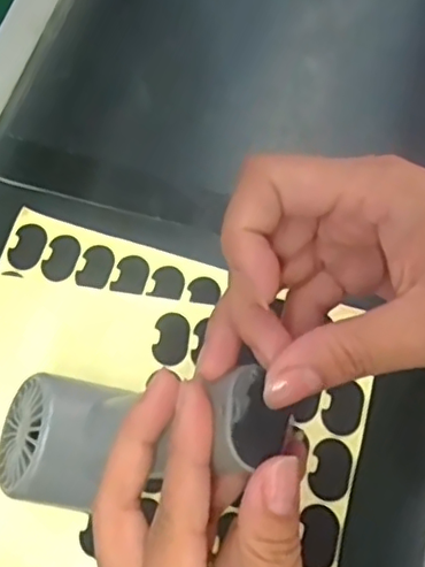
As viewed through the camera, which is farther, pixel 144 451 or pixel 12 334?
pixel 12 334

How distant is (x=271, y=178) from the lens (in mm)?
196

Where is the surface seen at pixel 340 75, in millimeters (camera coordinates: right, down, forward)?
(87, -141, 440)

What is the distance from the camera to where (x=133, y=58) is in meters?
0.444

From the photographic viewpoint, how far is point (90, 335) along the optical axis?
0.375m

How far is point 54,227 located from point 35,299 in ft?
0.155

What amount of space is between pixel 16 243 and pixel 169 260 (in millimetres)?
93

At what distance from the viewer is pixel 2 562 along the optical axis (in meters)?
0.338

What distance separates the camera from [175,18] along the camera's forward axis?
466mm

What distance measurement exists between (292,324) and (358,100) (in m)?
0.250

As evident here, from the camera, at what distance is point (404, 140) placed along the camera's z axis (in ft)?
1.432

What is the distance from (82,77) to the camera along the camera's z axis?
42.9 centimetres

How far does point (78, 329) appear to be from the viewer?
37.5 centimetres

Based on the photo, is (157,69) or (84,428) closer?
(84,428)

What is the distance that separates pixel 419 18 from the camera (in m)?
0.454

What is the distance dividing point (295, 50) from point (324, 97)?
3.8 cm

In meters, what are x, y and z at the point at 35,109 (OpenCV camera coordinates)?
(-0.117, -0.114, 0.416)

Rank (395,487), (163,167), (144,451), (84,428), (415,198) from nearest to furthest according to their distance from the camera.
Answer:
(415,198) → (144,451) → (84,428) → (395,487) → (163,167)

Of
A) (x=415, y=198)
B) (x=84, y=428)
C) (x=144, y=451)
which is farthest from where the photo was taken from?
(x=84, y=428)

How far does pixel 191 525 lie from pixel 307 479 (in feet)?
0.516

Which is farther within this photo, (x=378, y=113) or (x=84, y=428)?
(x=378, y=113)

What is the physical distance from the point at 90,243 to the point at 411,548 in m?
0.231

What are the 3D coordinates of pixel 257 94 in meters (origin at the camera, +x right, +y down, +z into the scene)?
(0.031, -0.127, 0.435)
